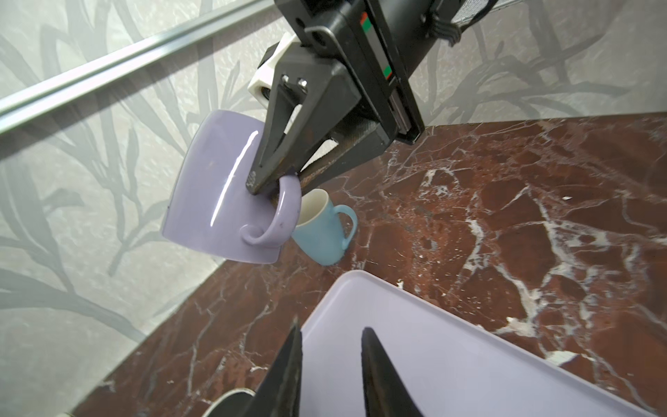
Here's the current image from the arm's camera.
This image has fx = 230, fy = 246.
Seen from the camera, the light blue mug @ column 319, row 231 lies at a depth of 346 millimeters.
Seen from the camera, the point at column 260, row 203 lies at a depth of 144 millimeters.
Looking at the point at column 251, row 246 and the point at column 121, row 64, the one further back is the point at column 121, row 64.
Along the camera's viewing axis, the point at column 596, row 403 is 178 millimeters out.
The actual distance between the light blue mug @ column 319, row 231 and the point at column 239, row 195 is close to 214 millimeters.
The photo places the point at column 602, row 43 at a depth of 389 millimeters.
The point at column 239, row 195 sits 139 millimeters from the camera.
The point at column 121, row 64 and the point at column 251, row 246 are 469 millimeters apart.
